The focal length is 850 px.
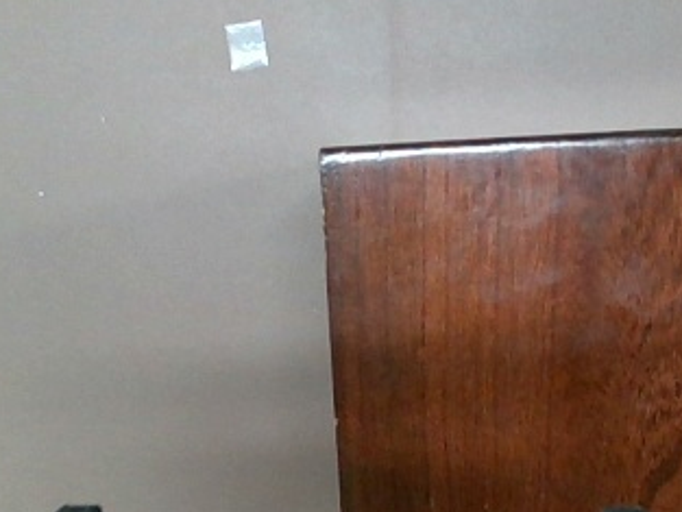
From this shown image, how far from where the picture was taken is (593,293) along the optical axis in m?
0.340

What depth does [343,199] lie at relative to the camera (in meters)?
0.342

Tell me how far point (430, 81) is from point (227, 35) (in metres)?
0.133

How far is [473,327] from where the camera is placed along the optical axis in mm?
344

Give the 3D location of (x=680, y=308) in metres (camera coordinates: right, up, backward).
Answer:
(0.138, -0.021, -0.339)

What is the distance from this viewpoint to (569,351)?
1.125 ft

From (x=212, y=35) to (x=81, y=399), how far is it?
0.256 m

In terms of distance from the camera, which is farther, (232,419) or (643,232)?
(232,419)

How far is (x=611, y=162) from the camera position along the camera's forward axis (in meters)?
0.335

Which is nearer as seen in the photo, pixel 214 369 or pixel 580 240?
pixel 580 240

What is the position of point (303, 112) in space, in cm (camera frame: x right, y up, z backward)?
(-2.4, 9.3, -54.6)

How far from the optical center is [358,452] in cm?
35.0

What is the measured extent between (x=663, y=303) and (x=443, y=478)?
0.115 meters

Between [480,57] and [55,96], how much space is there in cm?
27.6

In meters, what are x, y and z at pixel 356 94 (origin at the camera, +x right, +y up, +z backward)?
(0.010, 0.104, -0.544)

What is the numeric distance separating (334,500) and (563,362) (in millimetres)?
272

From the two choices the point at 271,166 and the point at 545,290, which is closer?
the point at 545,290

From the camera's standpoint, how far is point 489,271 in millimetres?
341

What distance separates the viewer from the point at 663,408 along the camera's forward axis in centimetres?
34.3

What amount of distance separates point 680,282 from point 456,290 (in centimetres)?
9.1

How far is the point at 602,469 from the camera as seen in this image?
0.347 metres
